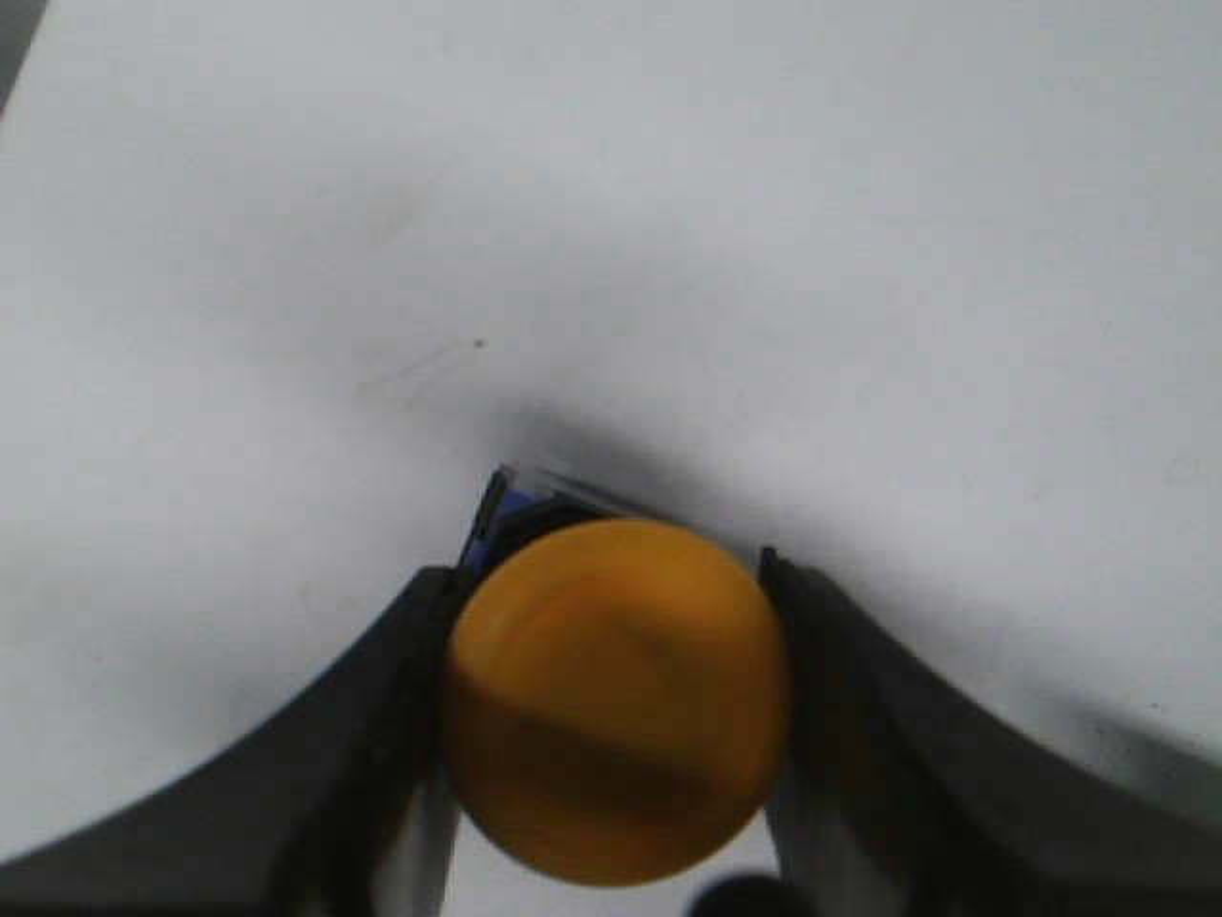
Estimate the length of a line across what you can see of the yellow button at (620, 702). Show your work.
Real span ~ 3.8 cm
Edges: (443, 702), (789, 702)
Apparent span = 789 - 443 = 346 px
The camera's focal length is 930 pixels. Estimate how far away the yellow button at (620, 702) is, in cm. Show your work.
Depth = focal length * real span / apparent span = 930 * 3.8 / 346 = 10.2 cm
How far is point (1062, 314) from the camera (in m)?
0.181
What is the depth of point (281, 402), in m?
0.173
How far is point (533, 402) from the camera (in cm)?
17.6
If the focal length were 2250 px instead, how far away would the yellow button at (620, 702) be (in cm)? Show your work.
Depth = focal length * real span / apparent span = 2250 * 3.8 / 346 = 24.7 cm
